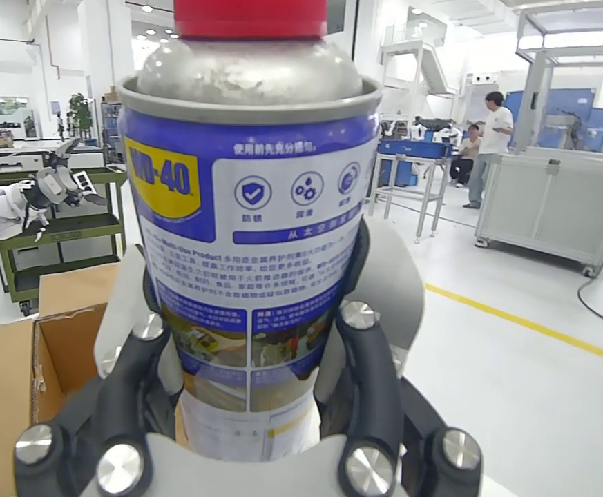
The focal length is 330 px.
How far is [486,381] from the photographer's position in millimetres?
1583

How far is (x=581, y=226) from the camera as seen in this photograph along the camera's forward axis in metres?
2.67

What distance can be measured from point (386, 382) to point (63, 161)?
776mm

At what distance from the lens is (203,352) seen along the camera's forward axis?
8.7 centimetres

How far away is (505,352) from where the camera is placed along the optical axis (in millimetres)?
1785

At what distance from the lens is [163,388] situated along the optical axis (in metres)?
0.08

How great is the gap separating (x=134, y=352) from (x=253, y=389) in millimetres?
36

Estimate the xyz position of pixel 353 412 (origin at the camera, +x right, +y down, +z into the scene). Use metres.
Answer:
(0.011, 0.036, 0.073)

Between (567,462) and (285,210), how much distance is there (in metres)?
1.67

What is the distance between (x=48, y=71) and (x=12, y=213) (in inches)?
244.48

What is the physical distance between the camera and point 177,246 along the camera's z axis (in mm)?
72

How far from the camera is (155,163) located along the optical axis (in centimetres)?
6.3

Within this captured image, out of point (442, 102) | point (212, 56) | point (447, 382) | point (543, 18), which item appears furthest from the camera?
point (442, 102)

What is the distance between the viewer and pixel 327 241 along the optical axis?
0.08 metres

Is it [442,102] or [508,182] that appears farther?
[442,102]

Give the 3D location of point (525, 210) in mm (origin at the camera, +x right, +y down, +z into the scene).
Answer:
(1836, -308, 2891)

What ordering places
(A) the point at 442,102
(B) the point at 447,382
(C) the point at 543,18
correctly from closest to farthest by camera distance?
(B) the point at 447,382 < (C) the point at 543,18 < (A) the point at 442,102

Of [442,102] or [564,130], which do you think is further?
[442,102]

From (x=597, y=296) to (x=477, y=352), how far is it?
1333 millimetres

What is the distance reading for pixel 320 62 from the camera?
2.63 inches

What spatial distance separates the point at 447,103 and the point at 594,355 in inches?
204.42

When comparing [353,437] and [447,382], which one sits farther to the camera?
[447,382]

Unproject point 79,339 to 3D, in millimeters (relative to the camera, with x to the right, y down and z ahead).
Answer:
(-378, 155, 509)
